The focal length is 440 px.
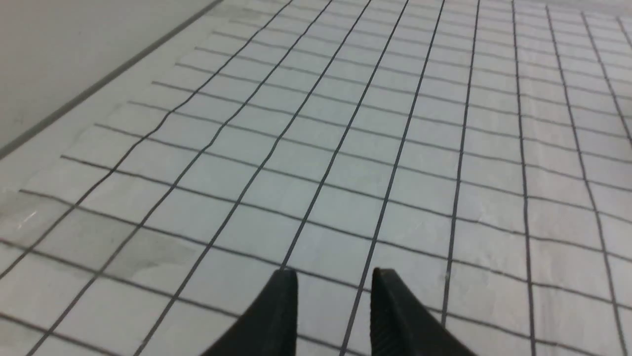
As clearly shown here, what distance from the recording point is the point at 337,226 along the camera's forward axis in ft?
0.985

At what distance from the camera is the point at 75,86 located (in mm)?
447

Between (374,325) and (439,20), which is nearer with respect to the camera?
(374,325)

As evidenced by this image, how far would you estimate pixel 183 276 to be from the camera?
0.263 meters

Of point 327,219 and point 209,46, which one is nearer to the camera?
point 327,219

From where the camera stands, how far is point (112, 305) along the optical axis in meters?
0.246

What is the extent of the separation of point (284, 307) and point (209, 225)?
0.211 meters

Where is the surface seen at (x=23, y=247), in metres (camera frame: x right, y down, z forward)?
(-0.180, 0.039, 0.272)

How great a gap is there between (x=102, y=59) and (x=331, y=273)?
371 mm

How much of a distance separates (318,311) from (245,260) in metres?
0.056

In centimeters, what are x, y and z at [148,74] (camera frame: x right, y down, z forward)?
(-16.9, -10.8, 44.2)

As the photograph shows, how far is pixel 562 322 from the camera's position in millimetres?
255

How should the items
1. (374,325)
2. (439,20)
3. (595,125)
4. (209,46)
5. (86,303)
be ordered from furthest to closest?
(439,20) > (209,46) > (595,125) > (86,303) > (374,325)

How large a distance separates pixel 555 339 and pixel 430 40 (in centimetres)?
40.1

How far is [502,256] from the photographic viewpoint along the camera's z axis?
0.290m

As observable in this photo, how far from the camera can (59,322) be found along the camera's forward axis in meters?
0.237

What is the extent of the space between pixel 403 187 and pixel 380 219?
0.040 meters

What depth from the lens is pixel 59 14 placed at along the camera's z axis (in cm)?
44.8

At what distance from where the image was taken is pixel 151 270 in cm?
26.5

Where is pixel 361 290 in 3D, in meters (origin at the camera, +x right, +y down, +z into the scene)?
(0.025, 0.063, 0.263)

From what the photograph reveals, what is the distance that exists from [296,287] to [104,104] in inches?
14.00

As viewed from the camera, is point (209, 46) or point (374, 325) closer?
point (374, 325)

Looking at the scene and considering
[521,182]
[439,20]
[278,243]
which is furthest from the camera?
[439,20]
